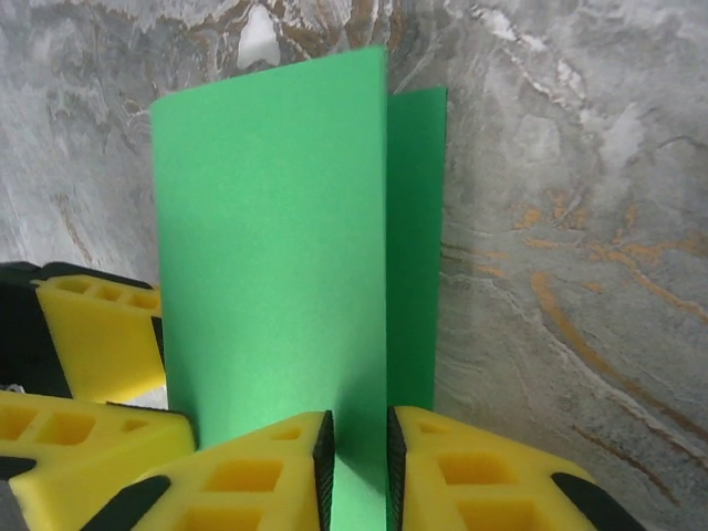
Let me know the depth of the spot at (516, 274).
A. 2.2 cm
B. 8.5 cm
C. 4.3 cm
B. 8.5 cm
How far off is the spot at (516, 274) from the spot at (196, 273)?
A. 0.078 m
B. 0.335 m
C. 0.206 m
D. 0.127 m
A. 0.078 m
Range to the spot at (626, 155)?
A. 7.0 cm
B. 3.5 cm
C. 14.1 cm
A. 7.0 cm
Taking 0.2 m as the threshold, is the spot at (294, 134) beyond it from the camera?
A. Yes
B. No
B. No
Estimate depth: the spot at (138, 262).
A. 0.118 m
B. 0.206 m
B. 0.206 m
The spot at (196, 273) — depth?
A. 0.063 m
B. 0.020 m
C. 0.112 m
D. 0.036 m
C. 0.112 m
